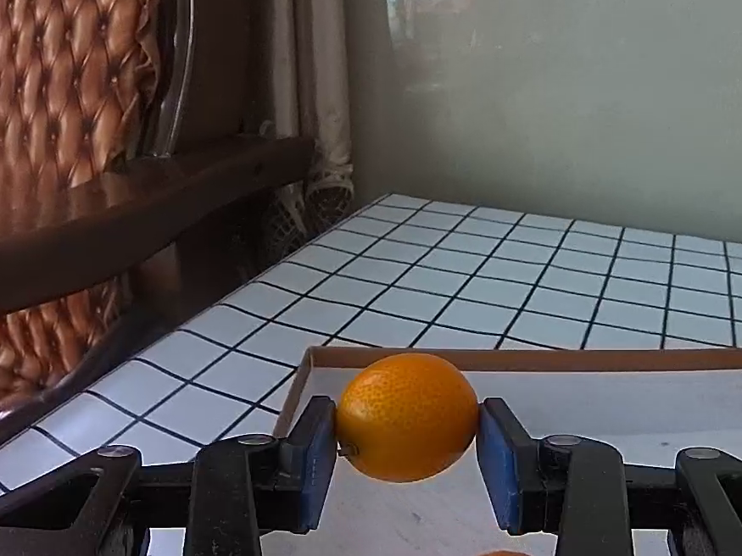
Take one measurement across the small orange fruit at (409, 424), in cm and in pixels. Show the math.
Actual size ≈ 3.0 cm
Edge pixels: (378, 361), (434, 474)
Apparent size = √((434 - 378)² + (474 - 361)²) = 126 px
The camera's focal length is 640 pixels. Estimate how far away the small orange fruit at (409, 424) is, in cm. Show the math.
Depth = focal length · actual size / apparent size = 640 · 3.0 / 126 = 15.2 cm
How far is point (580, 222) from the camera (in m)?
0.58
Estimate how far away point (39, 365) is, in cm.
62.0
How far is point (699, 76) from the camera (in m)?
0.53
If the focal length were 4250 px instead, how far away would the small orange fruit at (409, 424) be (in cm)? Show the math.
Depth = focal length · actual size / apparent size = 4250 · 3.0 / 126 = 101.2 cm
